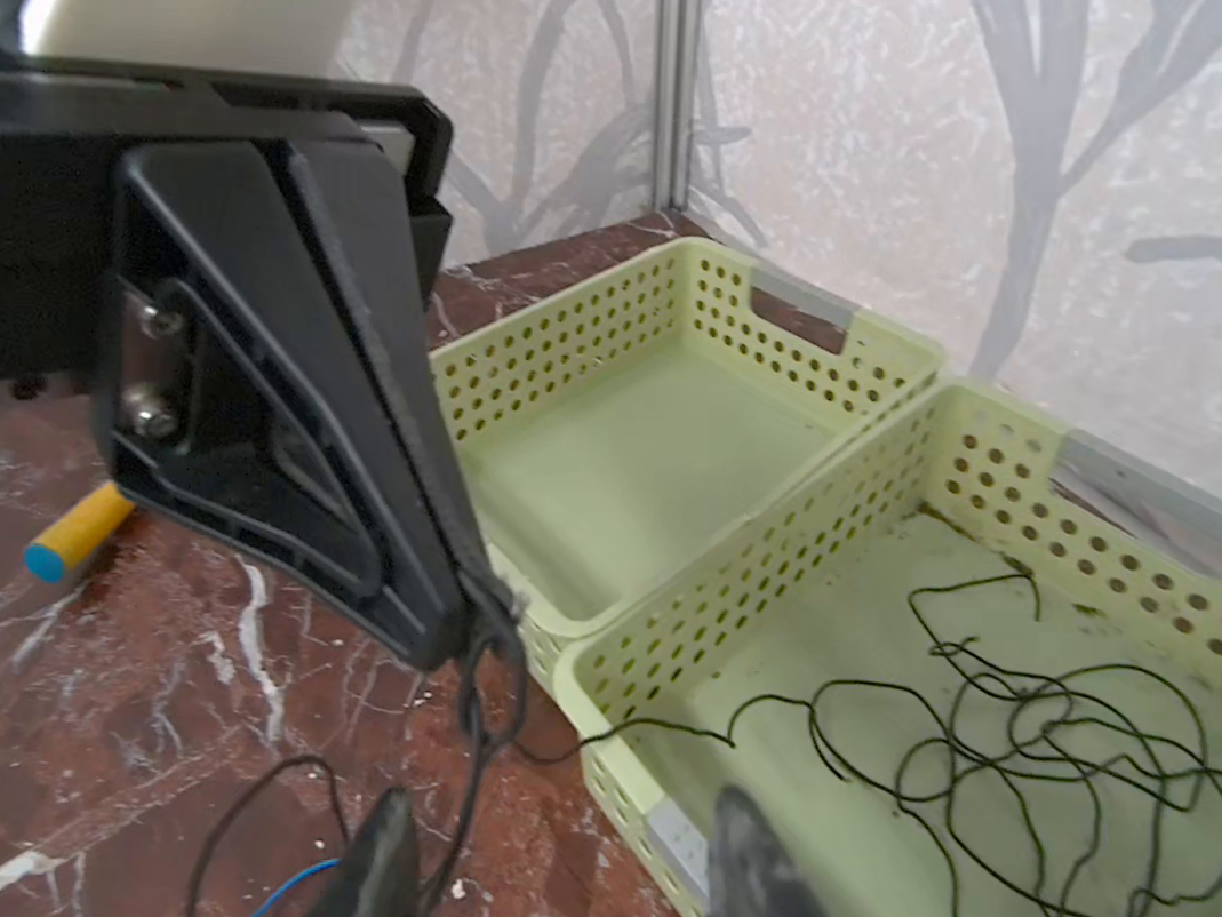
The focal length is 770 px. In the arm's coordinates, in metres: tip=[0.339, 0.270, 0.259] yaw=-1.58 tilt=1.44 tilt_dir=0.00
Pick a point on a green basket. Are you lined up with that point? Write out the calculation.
Green basket: pixel (1145, 576)
Spot straight below the gripper: below the picture
Error right in the picture ≈ 0.280 m
Error up in the picture ≈ 0.217 m
Picture right, in the arm's axes = (cos(yaw), sin(yaw)) = (cos(-1.58), sin(-1.58)) = (-0.009, -1.000)
Picture up, in the arm's axes = (-sin(yaw), cos(yaw)) = (1.000, -0.009)
Move = error right · picture right + error up · picture up = 0.280 · (-0.009, -1.000) + 0.217 · (1.000, -0.009) = (0.214, -0.282) m
New position = tip + move = (0.339, 0.270) + (0.214, -0.282) = (0.553, -0.012) m
Length of the move = √(0.214² + (-0.282)²) = 0.354 m
Lined up (within 0.02 m)? 0.354 ≥ 0.02, so no
